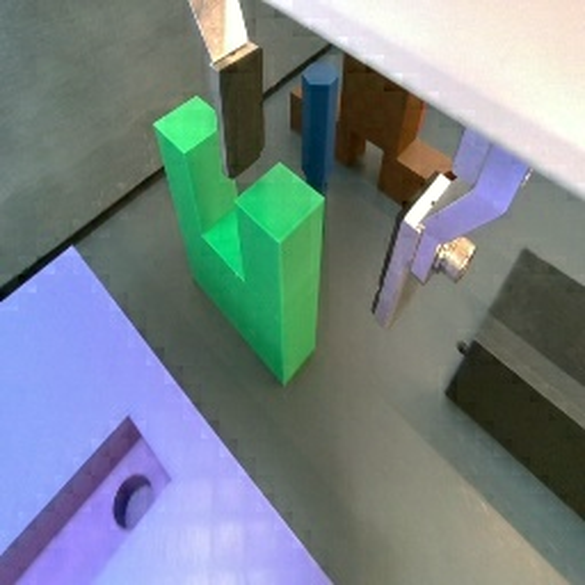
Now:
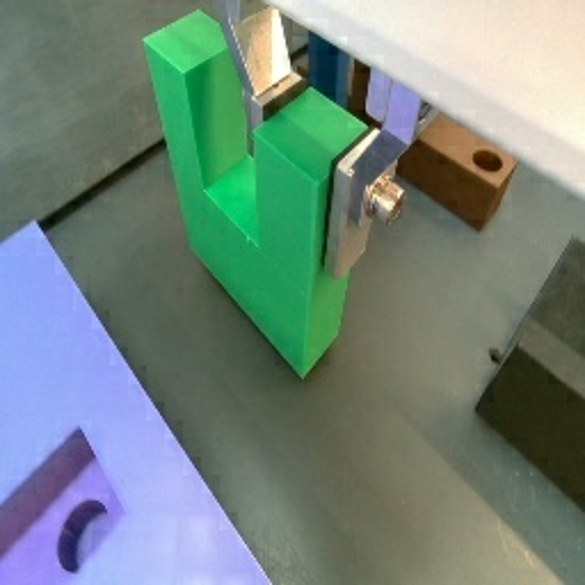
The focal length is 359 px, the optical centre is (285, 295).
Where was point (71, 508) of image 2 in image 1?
[120, 482]
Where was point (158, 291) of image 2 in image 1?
[174, 300]
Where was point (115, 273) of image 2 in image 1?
[134, 285]
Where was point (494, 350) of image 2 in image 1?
[461, 343]
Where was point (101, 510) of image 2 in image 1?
[144, 483]
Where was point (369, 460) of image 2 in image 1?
[358, 437]
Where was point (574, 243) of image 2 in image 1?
[524, 252]
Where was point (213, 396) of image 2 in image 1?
[226, 389]
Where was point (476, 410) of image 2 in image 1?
[445, 393]
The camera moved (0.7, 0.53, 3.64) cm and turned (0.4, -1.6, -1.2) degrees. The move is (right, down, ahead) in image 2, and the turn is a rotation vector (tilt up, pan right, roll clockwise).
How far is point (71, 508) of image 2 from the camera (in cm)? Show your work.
In image 1: (120, 482)
Lens distortion: small, but non-square pixels can throw off triangulation
Estimated depth ≈ 13.8 cm
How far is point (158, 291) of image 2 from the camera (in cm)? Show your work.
In image 1: (174, 300)
Lens distortion: small
Without the rotation = (174, 300) rotated by (-0.4, 1.6, 1.2) degrees = (185, 300)
Shift in x = 185 - 158 = 27 px
Pixels from centre = 185 - 285 = -100 px
Depth = (focal length * move right - pixels from centre * move ahead) / shift = (359 * 0.7 - (-100) * 3.64) / 27 = (251.3 - (-364)) / 27 = 615.3 / 27 = 22.8 cm
